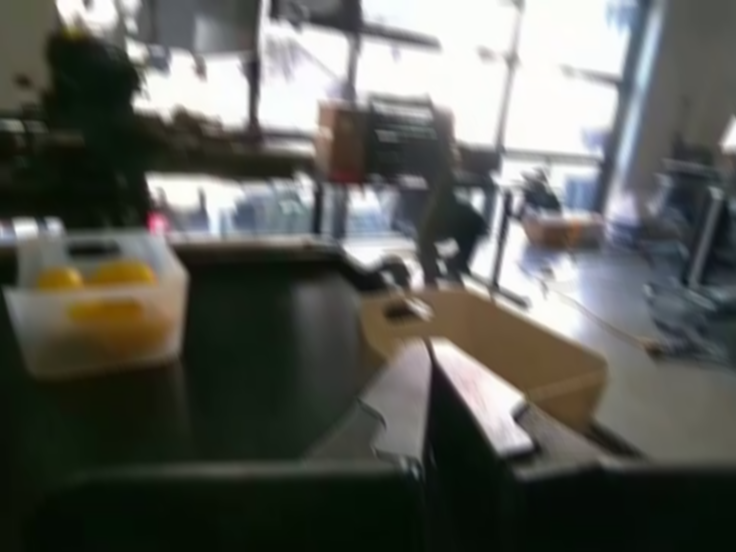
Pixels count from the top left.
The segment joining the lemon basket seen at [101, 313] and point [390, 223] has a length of 328 cm.
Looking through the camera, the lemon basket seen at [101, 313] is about 43 cm away.
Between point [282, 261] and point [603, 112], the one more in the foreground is point [282, 261].
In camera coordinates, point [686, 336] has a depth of 296 cm.
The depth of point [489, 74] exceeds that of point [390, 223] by 61 cm.
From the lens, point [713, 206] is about 353 cm away.
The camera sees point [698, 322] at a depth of 318 cm.
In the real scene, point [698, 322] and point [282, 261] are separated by 335 cm, point to point.
